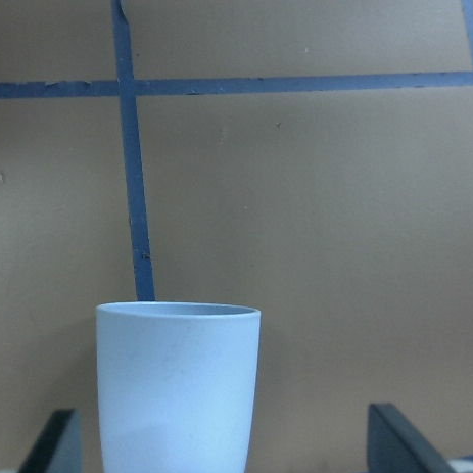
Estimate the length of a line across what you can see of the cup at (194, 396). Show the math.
Physical size ≈ 7.9 cm
Endpoints: (99, 396), (253, 396)
Apparent size = 253 - 99 = 154 px
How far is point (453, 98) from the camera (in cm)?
34.8
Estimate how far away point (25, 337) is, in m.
0.289
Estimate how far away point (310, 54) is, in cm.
33.8
